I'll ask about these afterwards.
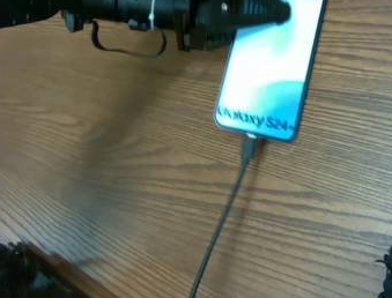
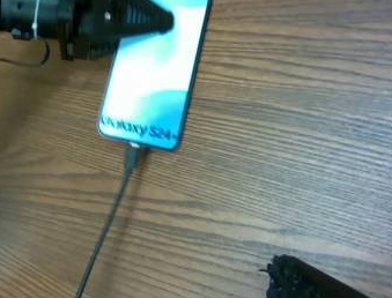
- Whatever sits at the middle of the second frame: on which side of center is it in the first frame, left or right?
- right
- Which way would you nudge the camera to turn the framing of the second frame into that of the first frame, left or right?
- left
